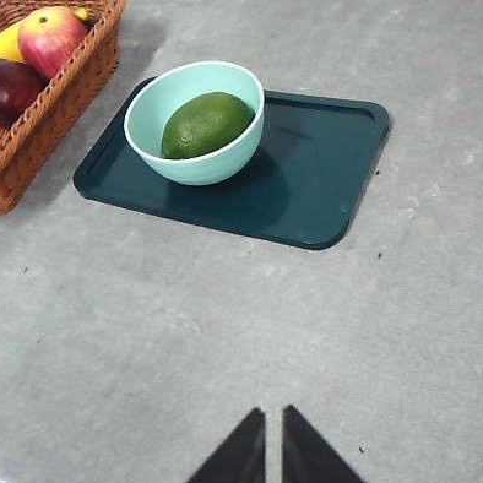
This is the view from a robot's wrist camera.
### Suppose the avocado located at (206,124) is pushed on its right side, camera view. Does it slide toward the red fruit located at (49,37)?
Yes.

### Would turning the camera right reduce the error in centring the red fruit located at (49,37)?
No.

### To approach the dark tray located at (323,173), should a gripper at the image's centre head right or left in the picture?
Right.

